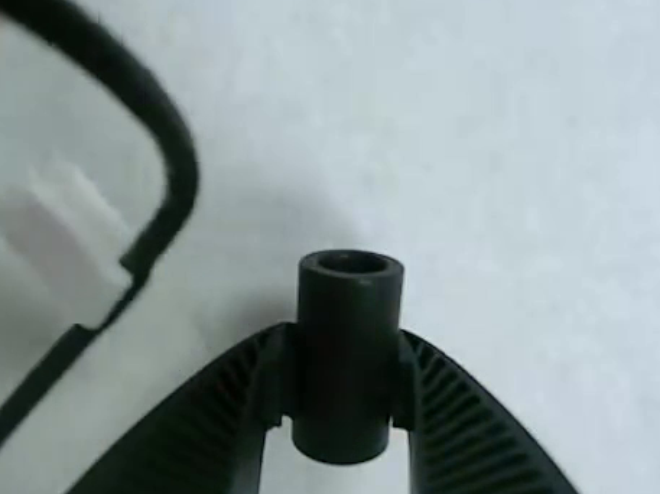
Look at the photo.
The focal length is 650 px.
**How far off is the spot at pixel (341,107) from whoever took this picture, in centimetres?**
I'd estimate 14.5 centimetres.

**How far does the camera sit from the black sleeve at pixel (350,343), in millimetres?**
That's 122 millimetres.

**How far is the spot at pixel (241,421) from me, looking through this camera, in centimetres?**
Roughly 10.2 centimetres from the viewpoint.

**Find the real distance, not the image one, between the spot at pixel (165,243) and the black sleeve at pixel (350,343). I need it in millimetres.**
51 millimetres or so.

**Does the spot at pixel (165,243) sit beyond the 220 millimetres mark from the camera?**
no

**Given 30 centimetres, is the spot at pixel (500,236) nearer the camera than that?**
yes

